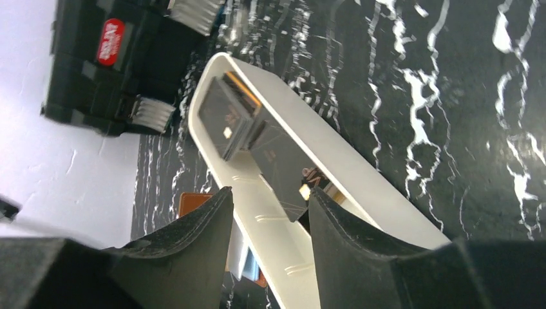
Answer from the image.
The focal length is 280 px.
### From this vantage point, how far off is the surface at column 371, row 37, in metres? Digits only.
0.256

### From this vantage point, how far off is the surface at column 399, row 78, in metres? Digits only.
0.234

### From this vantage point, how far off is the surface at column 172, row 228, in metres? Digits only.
0.089

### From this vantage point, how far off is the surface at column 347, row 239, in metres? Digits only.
0.079

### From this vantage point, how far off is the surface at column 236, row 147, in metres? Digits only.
0.288

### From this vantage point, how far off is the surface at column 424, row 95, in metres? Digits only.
0.217

